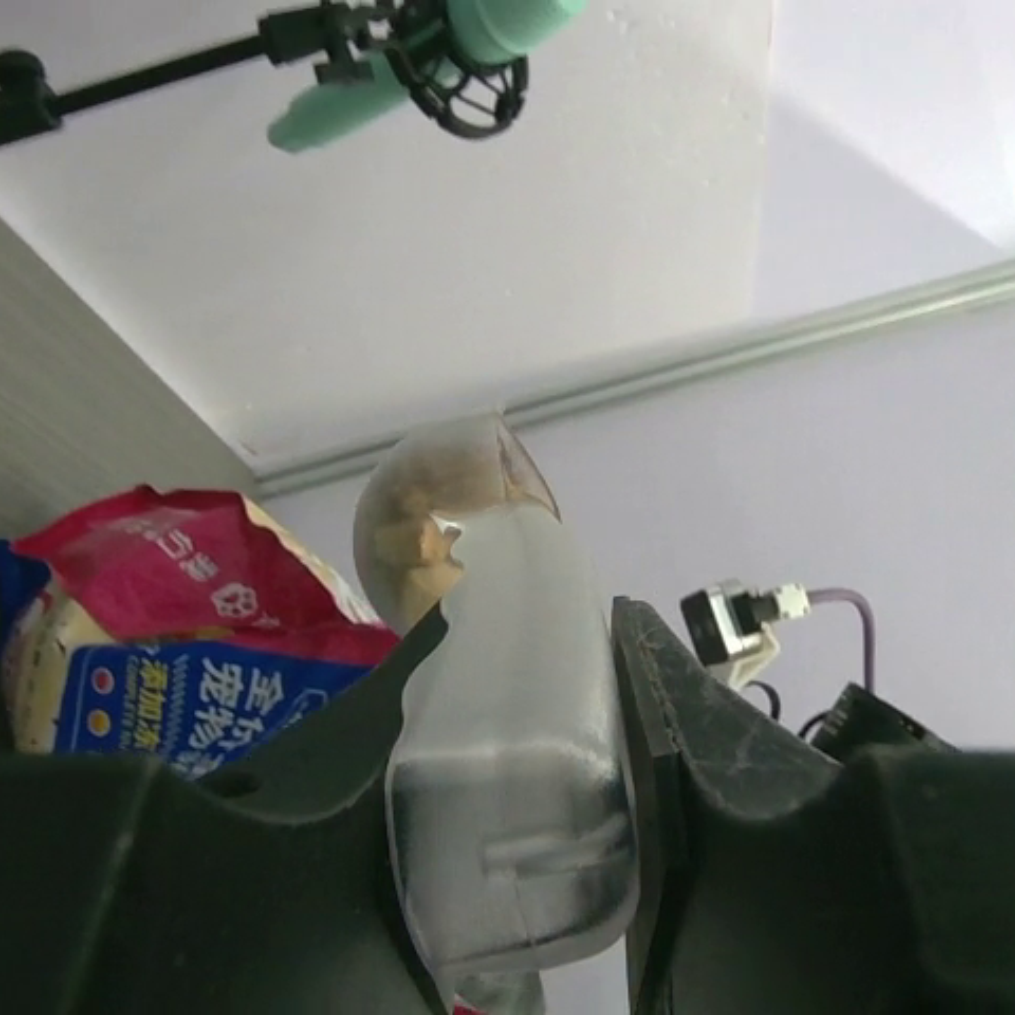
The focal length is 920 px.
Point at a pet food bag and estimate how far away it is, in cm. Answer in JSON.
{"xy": [185, 629], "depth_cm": 44.0}
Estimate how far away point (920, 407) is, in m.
1.015
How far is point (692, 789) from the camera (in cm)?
7.5
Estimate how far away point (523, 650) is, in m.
0.111
